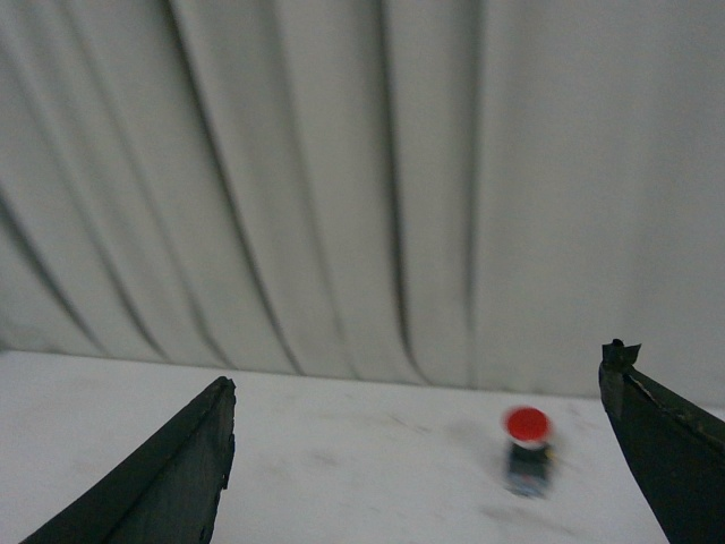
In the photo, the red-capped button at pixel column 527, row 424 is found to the right of the gripper.
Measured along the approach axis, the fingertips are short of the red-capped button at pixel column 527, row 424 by 19 centimetres.
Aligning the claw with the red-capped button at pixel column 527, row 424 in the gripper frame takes 13 centimetres to the right and 22 centimetres down.
